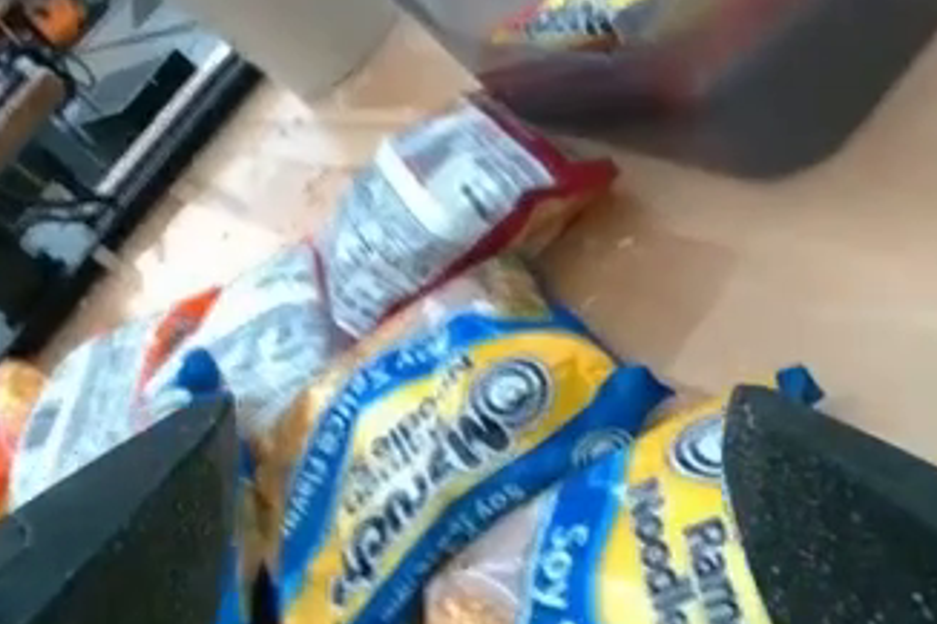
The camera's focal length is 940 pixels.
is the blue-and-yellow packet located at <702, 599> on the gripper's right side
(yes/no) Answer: Yes.
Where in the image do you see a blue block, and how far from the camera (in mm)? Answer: The camera can't see the blue block from here.
